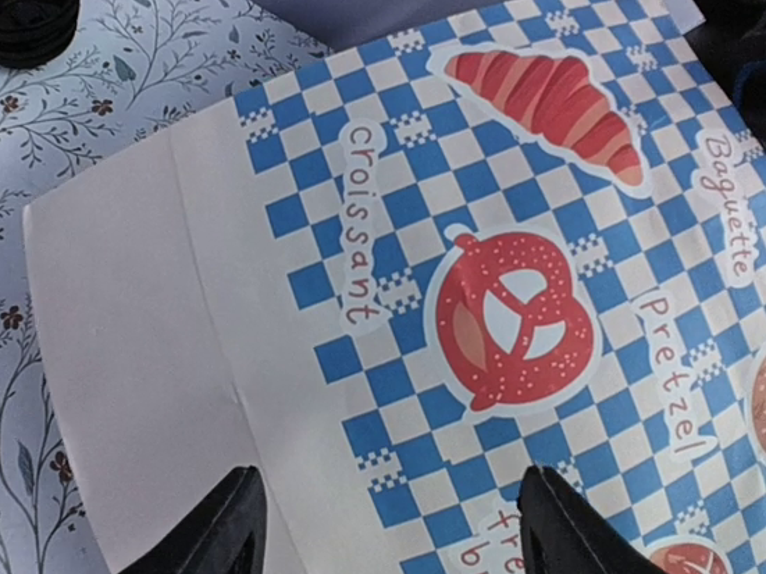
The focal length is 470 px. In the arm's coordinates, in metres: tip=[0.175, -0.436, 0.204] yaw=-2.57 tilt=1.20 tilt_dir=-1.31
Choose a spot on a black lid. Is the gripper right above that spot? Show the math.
Black lid: at (24, 9)
Going straight down, the gripper lands at: (173, 511)
Error right in the image ≈ -0.231 m
Error up in the image ≈ 0.286 m
Image right, in the arm's axes = (cos(yaw), sin(yaw)) = (cos(-2.57), sin(-2.57)) = (-0.841, -0.541)
Image up, in the arm's axes = (-sin(yaw), cos(yaw)) = (0.541, -0.841)
Move = error right × image right + error up × image up = -0.231 × (-0.841, -0.541) + 0.286 × (0.541, -0.841) = (0.349, -0.116) m
New position = tip + move = (0.175, -0.436) + (0.349, -0.116) = (0.524, -0.552) m
Distance to move = √(0.349² + (-0.116)²) = 0.368 m
Lined up (within 0.02 m)? 0.368 ≥ 0.02, so no
